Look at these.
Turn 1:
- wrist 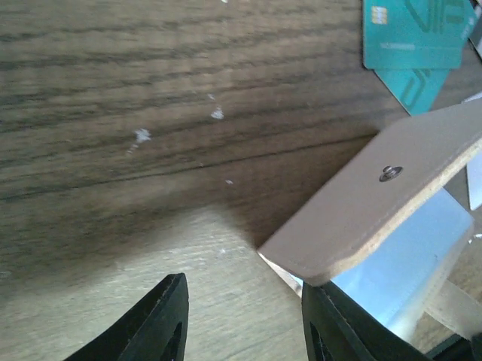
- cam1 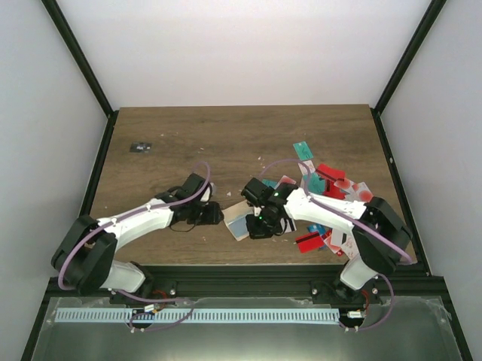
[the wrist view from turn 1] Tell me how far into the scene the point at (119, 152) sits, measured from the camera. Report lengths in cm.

I'd estimate 11.3cm.

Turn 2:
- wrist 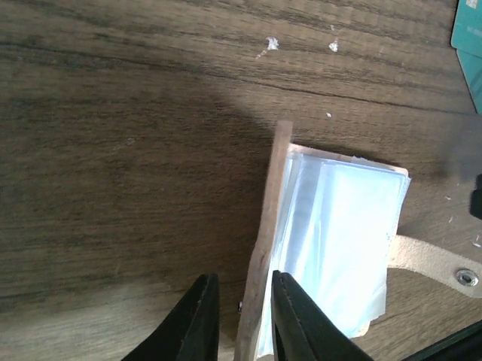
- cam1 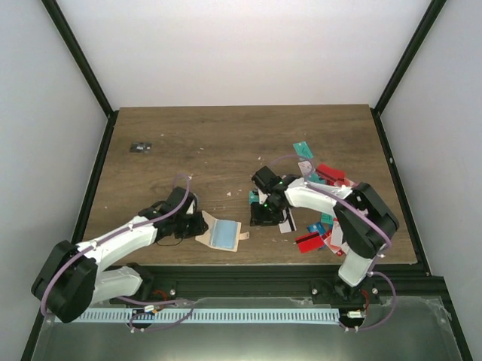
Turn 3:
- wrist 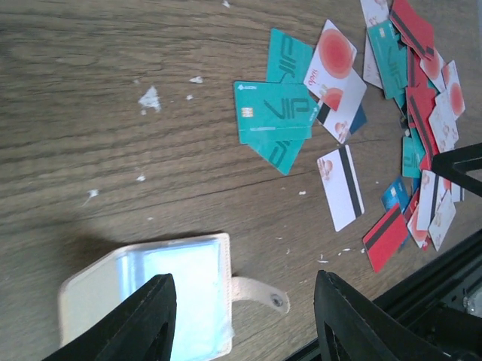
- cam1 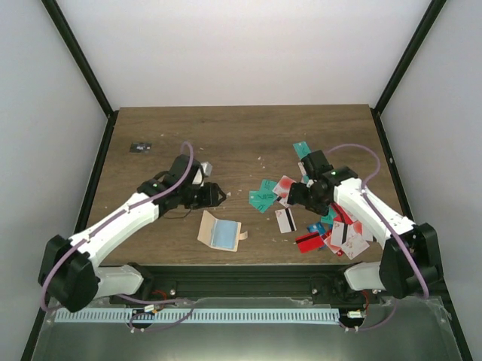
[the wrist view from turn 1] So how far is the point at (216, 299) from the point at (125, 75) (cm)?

About 10.6cm.

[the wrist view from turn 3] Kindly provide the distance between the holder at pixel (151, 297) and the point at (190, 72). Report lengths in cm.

Straight line: 20.0cm.

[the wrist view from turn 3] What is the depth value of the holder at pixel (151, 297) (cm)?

Somewhere near 7.3cm.

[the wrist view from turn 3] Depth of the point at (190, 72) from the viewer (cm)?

It's roughly 23.4cm from the lens.

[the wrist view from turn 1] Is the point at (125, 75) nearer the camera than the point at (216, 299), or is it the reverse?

Going with the point at (125, 75).

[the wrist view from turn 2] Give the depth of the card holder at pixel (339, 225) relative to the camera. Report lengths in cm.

13.4cm, roughly.

